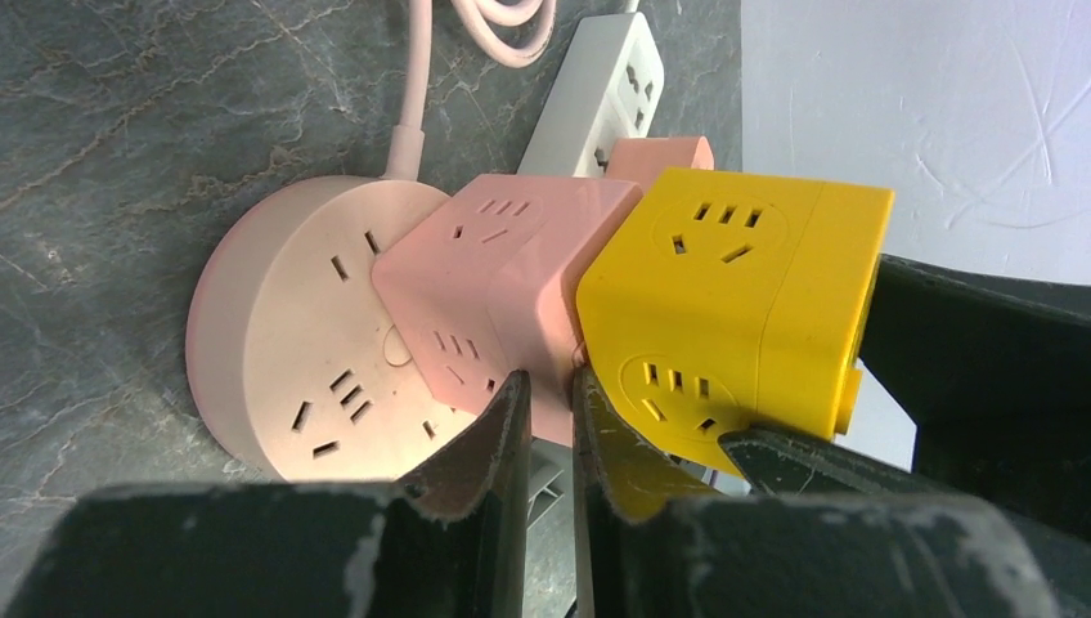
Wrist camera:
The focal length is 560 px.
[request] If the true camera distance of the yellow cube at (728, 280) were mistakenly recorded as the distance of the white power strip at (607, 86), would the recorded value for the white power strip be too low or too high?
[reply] Too low.
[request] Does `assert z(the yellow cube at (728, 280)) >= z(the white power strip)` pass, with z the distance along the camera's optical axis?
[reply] No.
